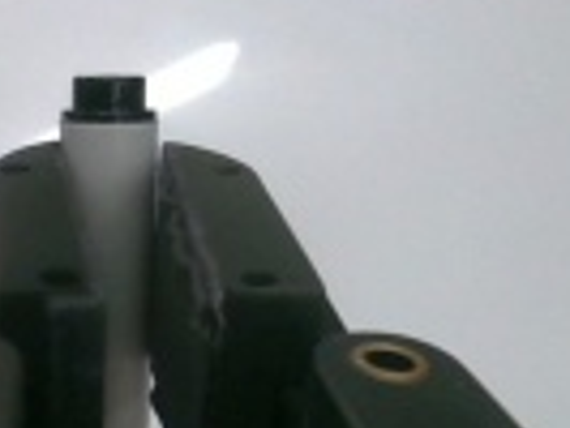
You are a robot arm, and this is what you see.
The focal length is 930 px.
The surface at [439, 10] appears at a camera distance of 347 mm.
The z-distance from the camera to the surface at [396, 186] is 330 mm.
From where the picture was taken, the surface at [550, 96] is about 365 mm away.
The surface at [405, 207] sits 330 mm from the camera.
